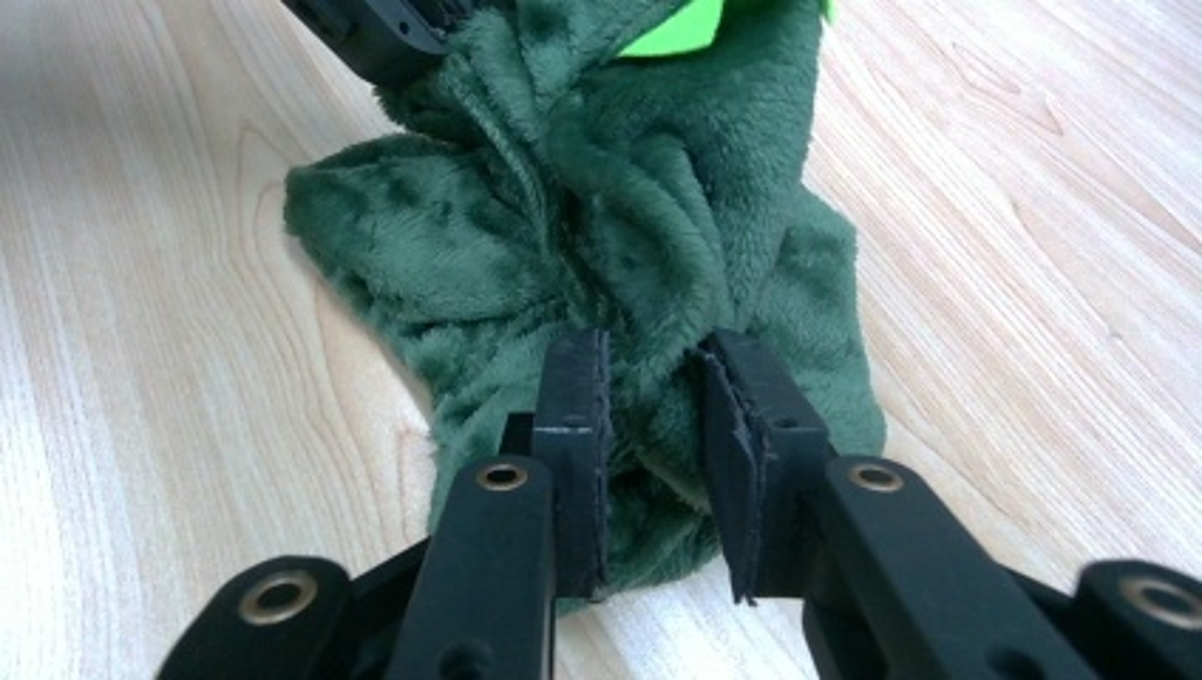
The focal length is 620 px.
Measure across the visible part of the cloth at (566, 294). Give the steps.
Real span ≈ 13.1 cm
Endpoints: (368, 322), (854, 254)
Span in the image = √((854 - 368)² + (322 - 254)²) = 491 px
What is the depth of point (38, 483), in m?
0.151
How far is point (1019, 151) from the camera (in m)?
0.244
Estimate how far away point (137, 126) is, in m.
0.207
